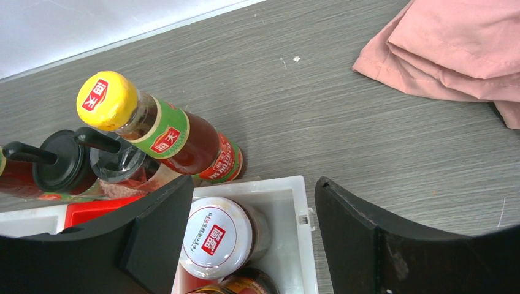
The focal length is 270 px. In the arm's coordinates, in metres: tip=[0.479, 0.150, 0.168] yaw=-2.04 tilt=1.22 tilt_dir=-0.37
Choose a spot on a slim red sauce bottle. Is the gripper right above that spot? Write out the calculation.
Slim red sauce bottle: pixel (176, 137)
Spot straight below the gripper: (291, 210)
Error right in the image ≈ -0.059 m
Error up in the image ≈ 0.039 m
Image right, in the arm's axes = (cos(yaw), sin(yaw)) = (cos(-2.04), sin(-2.04)) = (-0.452, -0.892)
Image up, in the arm's axes = (-sin(yaw), cos(yaw)) = (0.892, -0.452)
Move = error right · image right + error up · image up = -0.059 · (-0.452, -0.892) + 0.039 · (0.892, -0.452) = (0.061, 0.035) m
Goal = tip + move = (0.479, 0.150) + (0.061, 0.035) = (0.540, 0.185) m
Length of the move = √(0.061² + 0.035²) = 0.070 m
Lined up (within 0.02 m)? 0.070 ≥ 0.02, so no
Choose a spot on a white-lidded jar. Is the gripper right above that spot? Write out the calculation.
White-lidded jar: pixel (226, 241)
Spot straight below the gripper: (291, 210)
Error right in the image ≈ -0.036 m
Error up in the image ≈ -0.032 m
Image right, in the arm's axes = (cos(yaw), sin(yaw)) = (cos(-2.04), sin(-2.04)) = (-0.452, -0.892)
Image up, in the arm's axes = (-sin(yaw), cos(yaw)) = (0.892, -0.452)
Move = error right · image right + error up · image up = -0.036 · (-0.452, -0.892) + (-0.032) · (0.892, -0.452) = (-0.012, 0.047) m
Goal = tip + move = (0.479, 0.150) + (-0.012, 0.047) = (0.467, 0.197) m
Length of the move = √((-0.012)² + 0.047²) = 0.049 m
Lined up (within 0.02 m)? 0.049 ≥ 0.02, so no
